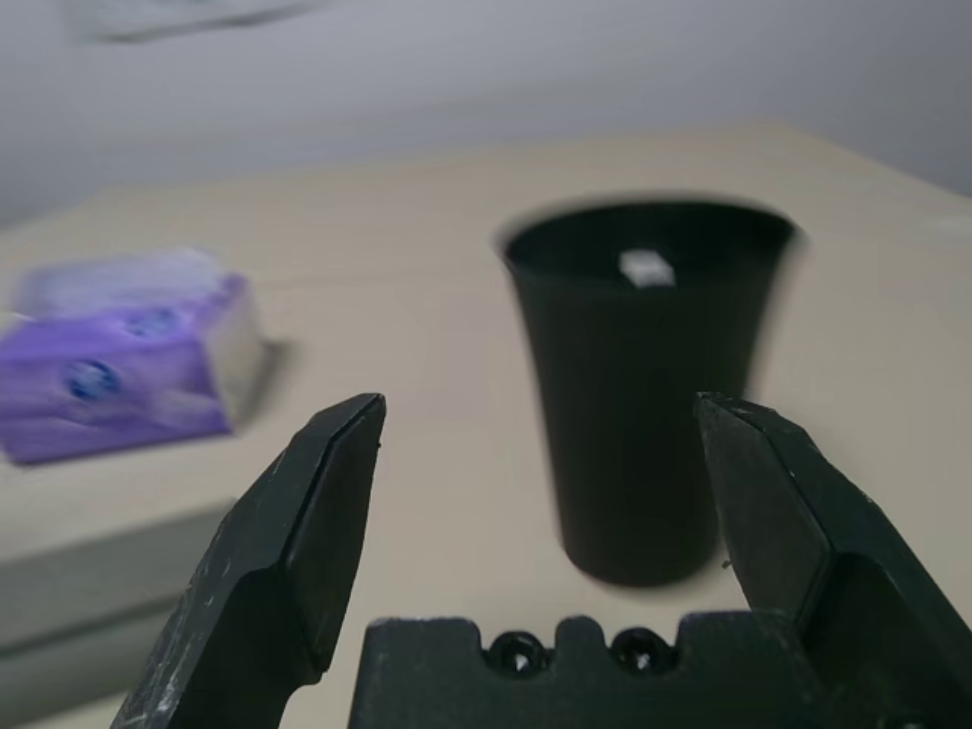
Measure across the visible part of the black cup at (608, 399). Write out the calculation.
Actual span ≈ 13.0 cm
Edge pixels: (568, 555), (660, 199)
Span in pixels = √((660 − 568)² + (555 − 199)²) = 368 px
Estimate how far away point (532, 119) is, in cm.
108.0
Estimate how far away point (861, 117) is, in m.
1.051
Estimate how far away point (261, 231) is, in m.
0.710
